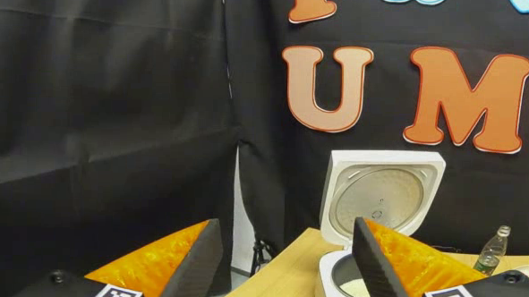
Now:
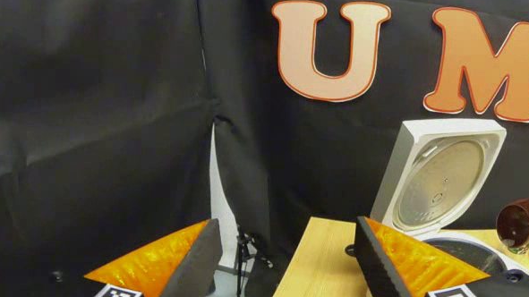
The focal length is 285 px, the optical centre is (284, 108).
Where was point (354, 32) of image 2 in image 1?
[344, 74]
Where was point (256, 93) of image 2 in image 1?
[274, 122]
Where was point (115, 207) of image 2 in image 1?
[146, 201]
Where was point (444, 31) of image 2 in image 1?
[421, 70]
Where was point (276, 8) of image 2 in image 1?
[284, 52]
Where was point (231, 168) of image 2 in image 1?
[250, 182]
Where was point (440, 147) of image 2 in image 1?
[361, 174]
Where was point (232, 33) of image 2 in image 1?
[253, 71]
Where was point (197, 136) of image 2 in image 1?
[222, 154]
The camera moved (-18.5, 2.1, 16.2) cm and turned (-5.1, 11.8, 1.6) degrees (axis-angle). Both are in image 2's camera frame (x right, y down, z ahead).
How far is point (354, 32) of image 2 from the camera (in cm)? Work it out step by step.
Same point in image 1: (344, 74)
Lens distortion: too large to triangulate
Depth by eye ~ 73.5 cm
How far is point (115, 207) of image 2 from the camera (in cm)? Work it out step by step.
Same point in image 1: (146, 201)
Lens distortion: too large to triangulate
Depth by eye ~ 51.2 cm
